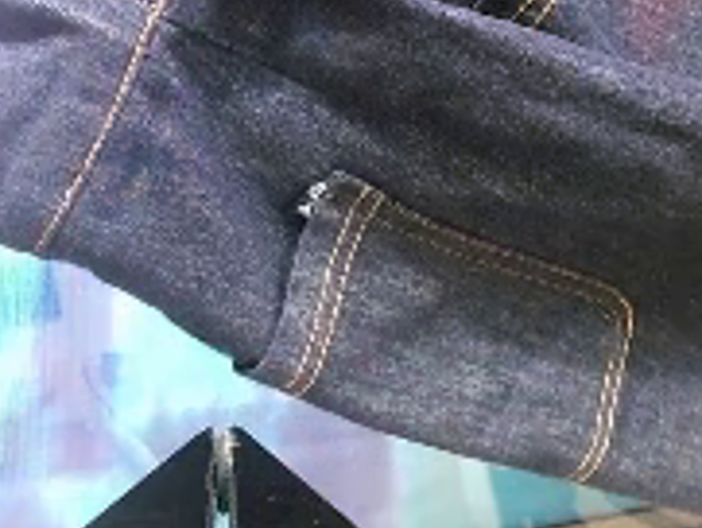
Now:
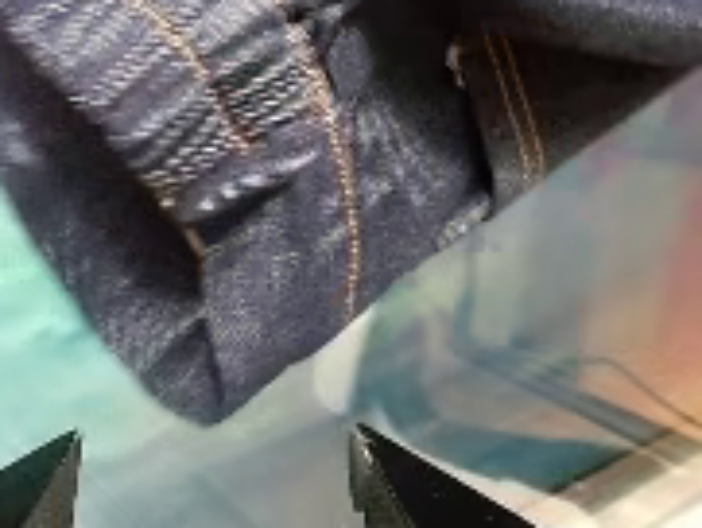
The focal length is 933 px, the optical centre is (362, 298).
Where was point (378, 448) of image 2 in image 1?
on the gripper
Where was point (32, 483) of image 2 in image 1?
on the gripper
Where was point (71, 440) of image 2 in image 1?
on the gripper
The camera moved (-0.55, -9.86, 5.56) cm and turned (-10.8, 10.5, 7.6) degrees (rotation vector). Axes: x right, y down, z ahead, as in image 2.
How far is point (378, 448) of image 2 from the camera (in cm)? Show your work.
Match in image 1: it moves with the camera, so can't triangulate
Depth by eye ≈ 15.2 cm
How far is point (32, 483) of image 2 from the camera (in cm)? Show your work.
Match in image 1: it moves with the camera, so can't triangulate
Depth by eye ≈ 13.3 cm
